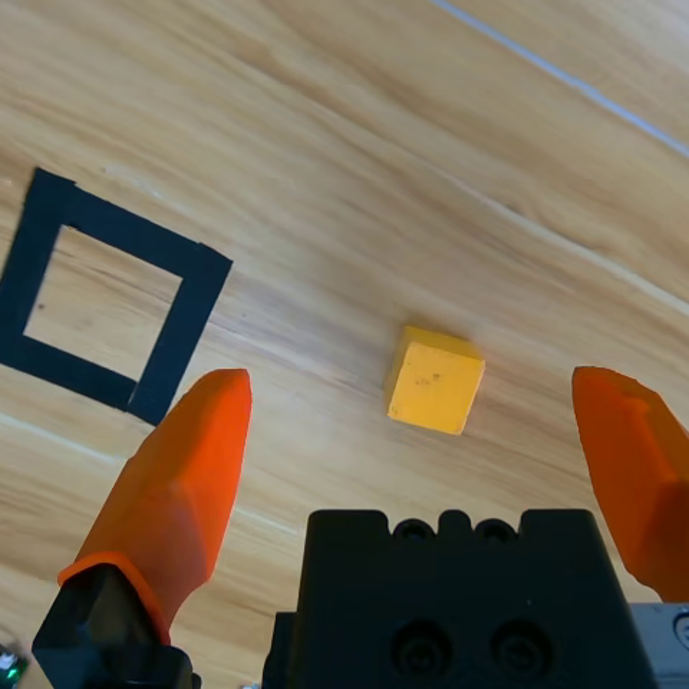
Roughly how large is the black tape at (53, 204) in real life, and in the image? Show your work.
Actual span ~ 10.1 cm
Edge pixels: (6, 260), (199, 337)
Apparent span = sqrt((199 - 6)**2 + (337 - 260)**2) = 208 px
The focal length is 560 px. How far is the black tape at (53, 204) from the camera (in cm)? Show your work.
Distance from the camera = focal length * actual span / apparent span = 560 * 10.1 / 208 = 27.2 cm
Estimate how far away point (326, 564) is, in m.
0.07
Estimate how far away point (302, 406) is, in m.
0.31
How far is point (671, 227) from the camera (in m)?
0.30
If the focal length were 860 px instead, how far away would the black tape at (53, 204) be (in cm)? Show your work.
Distance from the camera = focal length * actual span / apparent span = 860 * 10.1 / 208 = 41.8 cm
